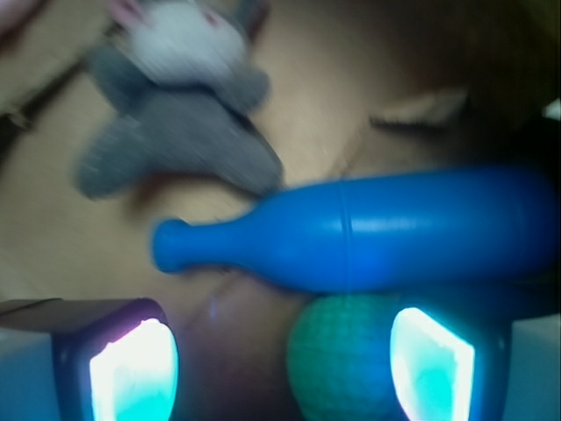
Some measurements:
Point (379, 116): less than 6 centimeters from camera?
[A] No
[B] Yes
[A] No
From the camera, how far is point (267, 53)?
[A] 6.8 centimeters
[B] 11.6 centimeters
[B] 11.6 centimeters
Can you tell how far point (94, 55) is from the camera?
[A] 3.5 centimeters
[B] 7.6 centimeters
[B] 7.6 centimeters
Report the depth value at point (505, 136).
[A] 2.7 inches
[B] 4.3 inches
[B] 4.3 inches
